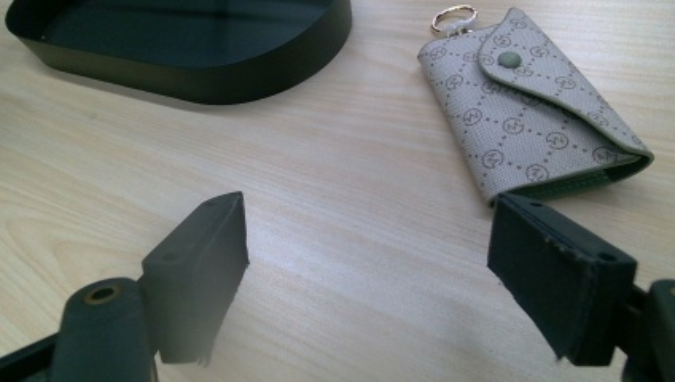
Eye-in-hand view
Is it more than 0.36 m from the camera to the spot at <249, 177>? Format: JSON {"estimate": false}
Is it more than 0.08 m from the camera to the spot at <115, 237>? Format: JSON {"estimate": true}
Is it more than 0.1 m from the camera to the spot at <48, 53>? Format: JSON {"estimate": true}
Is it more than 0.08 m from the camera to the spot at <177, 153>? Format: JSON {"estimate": true}
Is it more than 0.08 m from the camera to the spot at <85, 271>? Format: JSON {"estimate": true}
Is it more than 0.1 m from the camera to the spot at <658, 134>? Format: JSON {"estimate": true}
